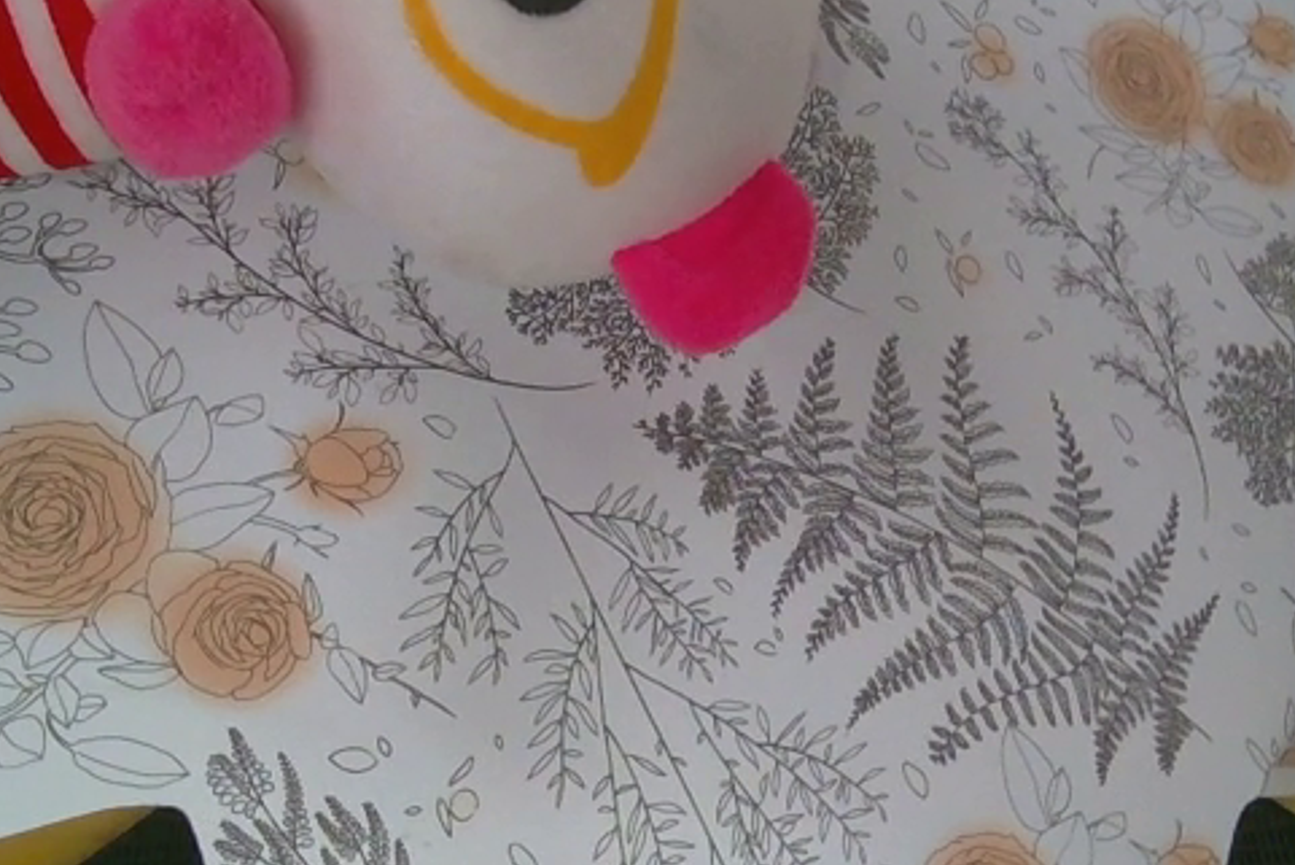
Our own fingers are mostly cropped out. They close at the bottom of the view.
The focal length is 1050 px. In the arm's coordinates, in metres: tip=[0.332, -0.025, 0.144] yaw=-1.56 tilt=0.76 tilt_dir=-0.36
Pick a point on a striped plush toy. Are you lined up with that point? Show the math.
Striped plush toy: pixel (550, 9)
Where the gripper would land if it went straight down: (506, 786)
Error right in the image ≈ -0.009 m, after correcting for the viewing angle (in raw pixels, the point is right of the landing spot)
Error up in the image ≈ 0.120 m
Image right, in the arm's axes = (cos(yaw), sin(yaw)) = (cos(-1.56), sin(-1.56)) = (0.011, -1.000)
Image up, in the arm's axes = (-sin(yaw), cos(yaw)) = (1.000, 0.011)
Move = error right × image right + error up × image up = -0.009 × (0.011, -1.000) + 0.120 × (1.000, 0.011) = (0.120, 0.010) m
Target = tip + move = (0.332, -0.025) + (0.120, 0.010) = (0.452, -0.015) m
Length of the move = √(0.120² + 0.010²) = 0.120 m
Lined up (within 0.02 m)? 0.120 ≥ 0.02, so no
